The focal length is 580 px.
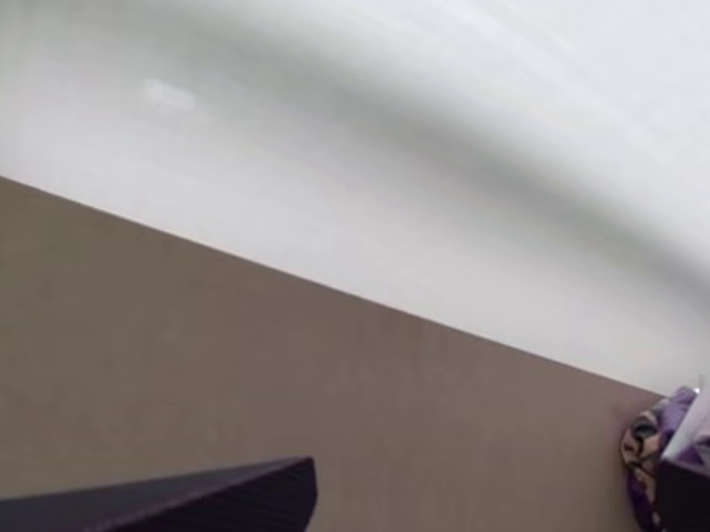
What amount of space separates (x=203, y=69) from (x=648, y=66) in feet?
1.004

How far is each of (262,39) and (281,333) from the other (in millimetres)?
211

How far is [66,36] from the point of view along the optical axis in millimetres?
349

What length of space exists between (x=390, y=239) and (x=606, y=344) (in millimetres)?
300

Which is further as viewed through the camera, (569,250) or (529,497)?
(569,250)

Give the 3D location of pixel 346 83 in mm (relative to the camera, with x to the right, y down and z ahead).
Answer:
(-10, -128, 393)

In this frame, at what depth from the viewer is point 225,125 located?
1.414ft

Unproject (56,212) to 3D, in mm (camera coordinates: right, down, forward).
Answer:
(-216, -42, 375)

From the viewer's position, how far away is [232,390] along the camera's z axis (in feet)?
1.299

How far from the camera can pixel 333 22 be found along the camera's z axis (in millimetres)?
346

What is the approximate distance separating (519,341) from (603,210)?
0.160m

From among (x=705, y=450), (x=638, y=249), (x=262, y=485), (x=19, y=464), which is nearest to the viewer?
(x=262, y=485)

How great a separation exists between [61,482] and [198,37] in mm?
292

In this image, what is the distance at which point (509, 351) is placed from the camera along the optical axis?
1.803 feet

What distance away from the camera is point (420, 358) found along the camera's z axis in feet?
1.612

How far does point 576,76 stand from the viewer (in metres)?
0.364

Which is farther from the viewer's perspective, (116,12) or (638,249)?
(638,249)

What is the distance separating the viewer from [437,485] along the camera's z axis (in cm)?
44.8

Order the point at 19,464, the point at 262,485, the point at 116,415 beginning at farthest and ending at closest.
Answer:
the point at 116,415
the point at 19,464
the point at 262,485

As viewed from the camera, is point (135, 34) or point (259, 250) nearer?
point (135, 34)

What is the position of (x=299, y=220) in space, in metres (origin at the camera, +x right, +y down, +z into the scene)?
(-0.047, -0.038, 0.484)

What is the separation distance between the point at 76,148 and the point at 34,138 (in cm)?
4.0

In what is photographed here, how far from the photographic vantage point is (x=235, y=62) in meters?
0.379
